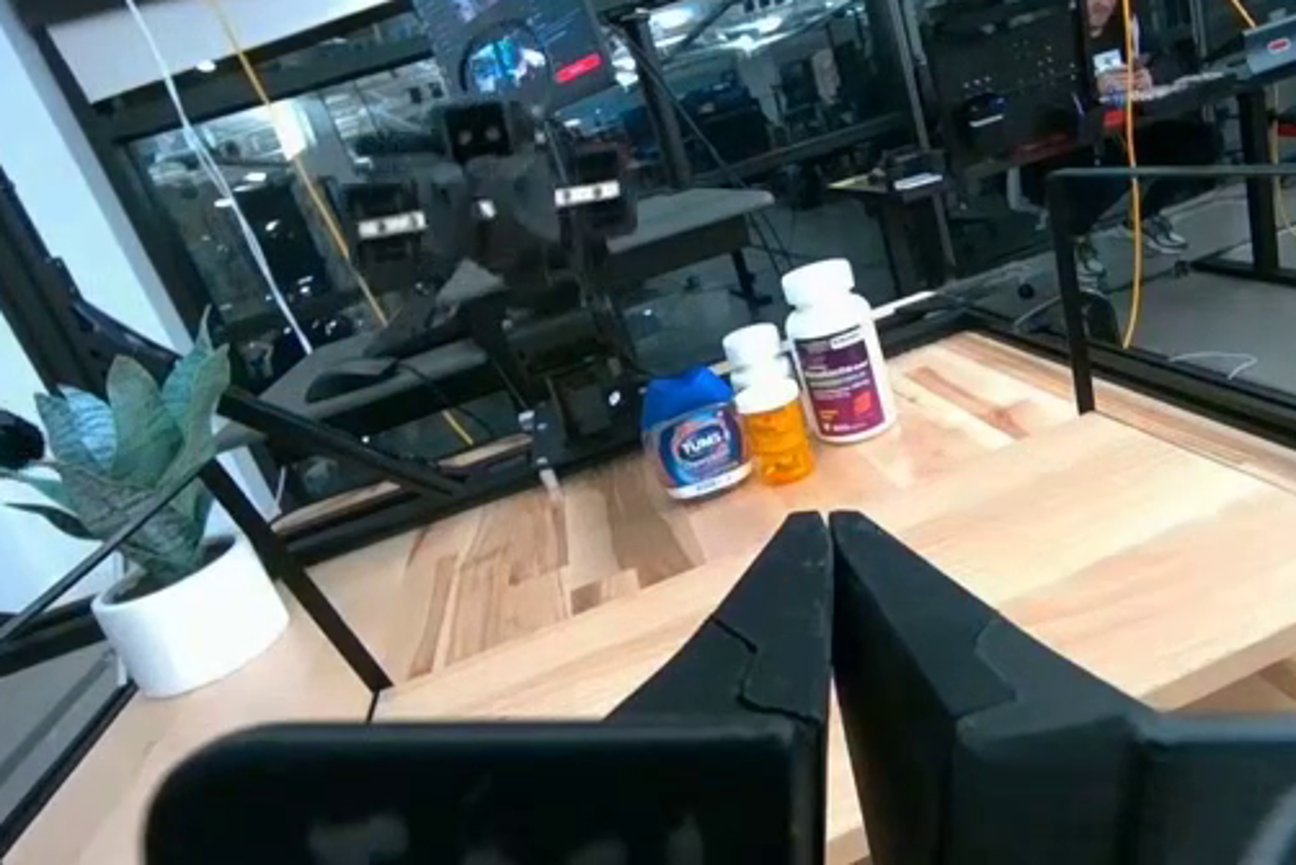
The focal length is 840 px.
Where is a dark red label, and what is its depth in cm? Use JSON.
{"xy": [835, 362], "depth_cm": 60.3}
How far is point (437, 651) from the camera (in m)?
0.498
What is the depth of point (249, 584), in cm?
57.2
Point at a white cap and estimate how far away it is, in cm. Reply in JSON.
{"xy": [824, 280], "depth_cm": 60.9}
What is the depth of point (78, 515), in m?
0.510
